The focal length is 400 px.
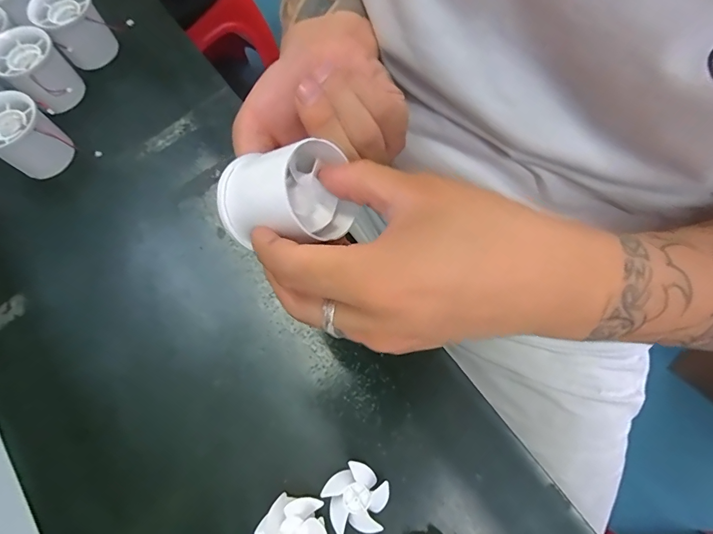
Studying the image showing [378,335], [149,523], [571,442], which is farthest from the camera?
[571,442]

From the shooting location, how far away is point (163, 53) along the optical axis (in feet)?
1.368

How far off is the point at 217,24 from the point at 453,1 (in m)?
0.852

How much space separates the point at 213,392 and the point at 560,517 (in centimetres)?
25.4

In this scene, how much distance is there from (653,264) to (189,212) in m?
0.329

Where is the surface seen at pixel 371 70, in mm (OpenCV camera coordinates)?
(9, -115, 236)

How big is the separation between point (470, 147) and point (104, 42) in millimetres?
372

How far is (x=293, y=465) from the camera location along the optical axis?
0.282 m

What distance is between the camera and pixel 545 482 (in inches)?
10.75

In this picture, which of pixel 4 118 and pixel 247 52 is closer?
pixel 4 118

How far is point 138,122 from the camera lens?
0.388m

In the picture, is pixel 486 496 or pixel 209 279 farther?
pixel 209 279

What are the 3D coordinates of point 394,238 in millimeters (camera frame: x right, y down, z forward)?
(15, -11, 160)

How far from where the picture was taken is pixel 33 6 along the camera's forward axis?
0.368 m

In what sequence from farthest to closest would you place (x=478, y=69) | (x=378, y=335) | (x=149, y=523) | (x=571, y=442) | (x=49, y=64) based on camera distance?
(x=571, y=442), (x=49, y=64), (x=149, y=523), (x=478, y=69), (x=378, y=335)

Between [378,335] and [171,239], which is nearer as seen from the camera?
[378,335]

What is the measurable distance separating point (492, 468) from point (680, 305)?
0.547 feet

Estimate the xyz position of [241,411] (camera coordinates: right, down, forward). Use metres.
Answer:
(-0.085, 0.106, 0.296)

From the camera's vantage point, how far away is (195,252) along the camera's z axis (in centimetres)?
33.9

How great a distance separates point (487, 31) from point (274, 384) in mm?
266

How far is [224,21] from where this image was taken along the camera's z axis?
0.886 m

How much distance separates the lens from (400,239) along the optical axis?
0.159m

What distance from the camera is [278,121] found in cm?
23.2
